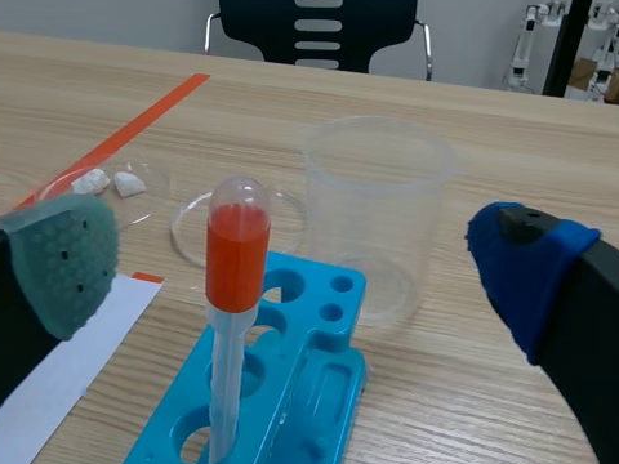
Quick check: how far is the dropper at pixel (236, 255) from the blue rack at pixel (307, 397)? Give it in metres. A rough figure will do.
0.15 m
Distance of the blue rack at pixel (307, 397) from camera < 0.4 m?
yes
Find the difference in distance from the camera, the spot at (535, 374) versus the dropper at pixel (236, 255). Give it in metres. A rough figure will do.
0.16 m
